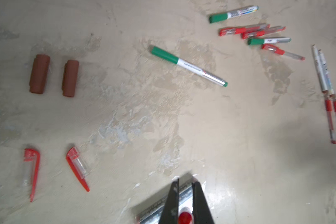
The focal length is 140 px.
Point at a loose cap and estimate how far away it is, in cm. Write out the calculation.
Position in the image: (69, 78)
Edge pixels: (67, 96), (72, 59)
Size in the image = sqrt((72 - 67)^2 + (96 - 59)^2) = 37 px
Actual size ≈ 4.3 cm
Depth = focal length * actual size / size in the image = 140 * 4.3 / 37 = 16.3 cm
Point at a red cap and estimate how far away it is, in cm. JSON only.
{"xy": [185, 223], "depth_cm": 6.2}
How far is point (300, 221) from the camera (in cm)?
30.3
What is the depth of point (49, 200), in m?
0.16
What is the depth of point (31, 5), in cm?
17.0
